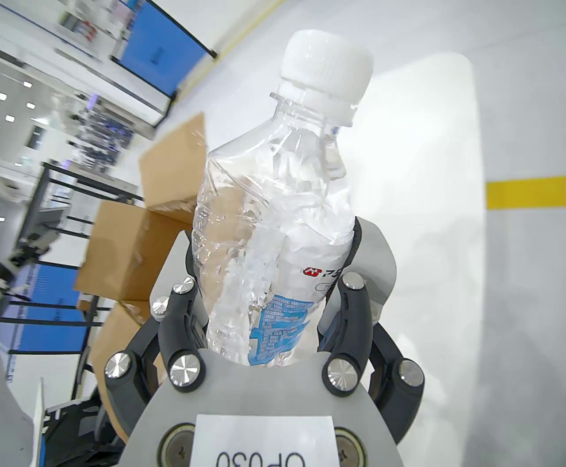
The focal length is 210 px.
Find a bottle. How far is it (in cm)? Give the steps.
Location: (284, 230)
Opposite edges: (201, 188), (350, 205)
Size in the image = √((350 − 201)² + (205 − 188)²) = 150 px
Physical size ≈ 6.5 cm
Depth = focal length × physical size / size in the image = 210 × 6.5 / 150 = 9.1 cm
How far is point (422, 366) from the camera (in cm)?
21.4
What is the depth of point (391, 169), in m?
0.296
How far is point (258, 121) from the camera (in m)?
1.760
